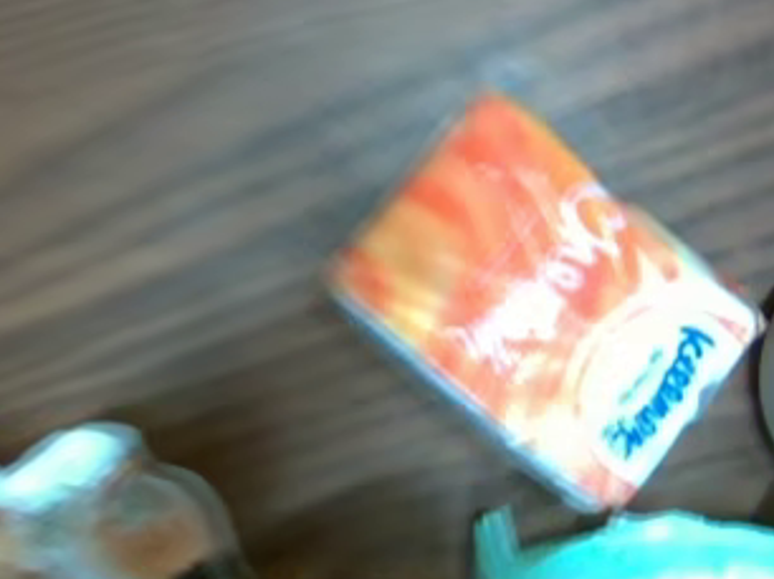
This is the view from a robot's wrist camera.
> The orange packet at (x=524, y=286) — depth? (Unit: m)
0.16 m
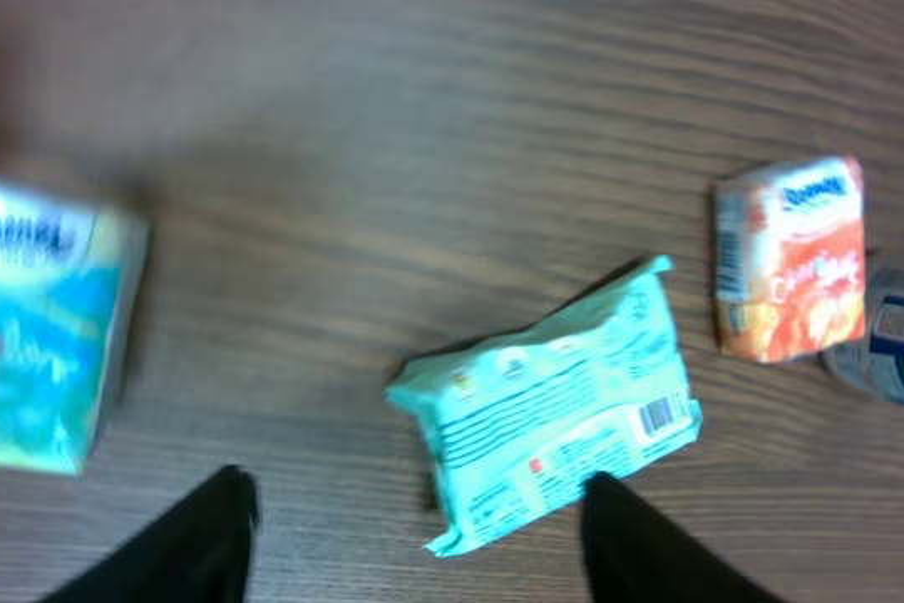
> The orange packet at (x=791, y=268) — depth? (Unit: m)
0.21 m
